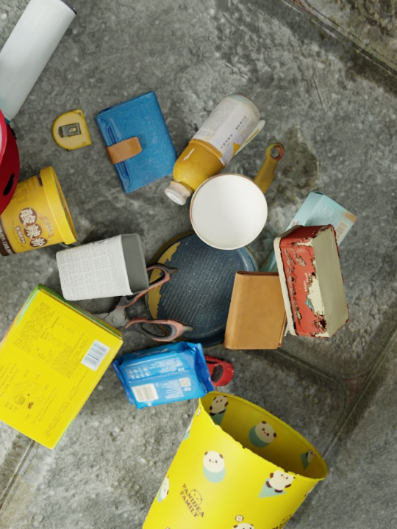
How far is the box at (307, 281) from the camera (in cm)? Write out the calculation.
Endpoints: (302, 226), (321, 337)
Actual size ~ 17.7 cm
Size in pixels = sqrt((321 - 302)**2 + (337 - 226)**2) = 113 px
Focal length ~ 670 px
Distance from the camera = focal length * actual size / size in pixels = 670 * 17.7 / 113 = 104.9 cm
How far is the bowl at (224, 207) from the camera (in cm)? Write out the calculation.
Endpoints: (189, 211), (268, 211)
Actual size ~ 11.8 cm
Size in pixels = 268 - 189 = 79 px
Distance from the camera = focal length * actual size / size in pixels = 670 * 11.8 / 79 = 100.1 cm
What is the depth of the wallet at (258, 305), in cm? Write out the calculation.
Endpoints: (255, 271), (255, 349)
Actual size ~ 12.7 cm
Size in pixels = 349 - 271 = 78 px
Distance from the camera = focal length * actual size / size in pixels = 670 * 12.7 / 78 = 109.1 cm
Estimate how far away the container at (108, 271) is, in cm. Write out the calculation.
Endpoints: (59, 277), (145, 261)
Actual size ~ 13.4 cm
Size in pixels = sqrt((145 - 59)**2 + (277 - 261)**2) = 87 px
Distance from the camera = focal length * actual size / size in pixels = 670 * 13.4 / 87 = 103.2 cm
